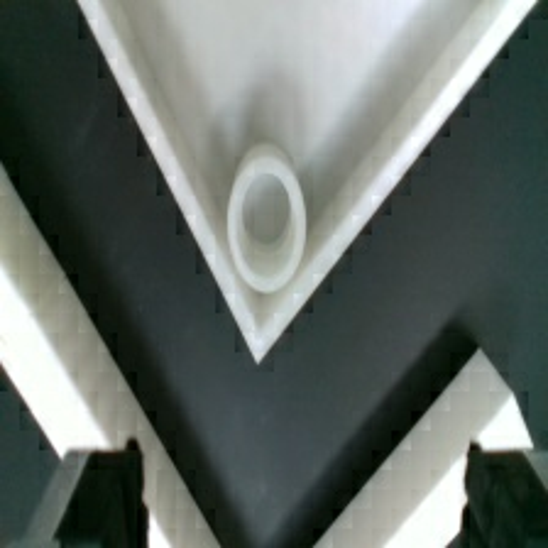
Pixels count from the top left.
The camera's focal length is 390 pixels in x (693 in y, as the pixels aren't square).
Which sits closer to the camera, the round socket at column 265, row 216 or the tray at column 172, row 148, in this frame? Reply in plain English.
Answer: The tray, by the look of it.
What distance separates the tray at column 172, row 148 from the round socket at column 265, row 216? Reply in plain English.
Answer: approx 5 centimeters
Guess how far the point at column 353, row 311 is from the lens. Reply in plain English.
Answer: That's 20 centimeters.
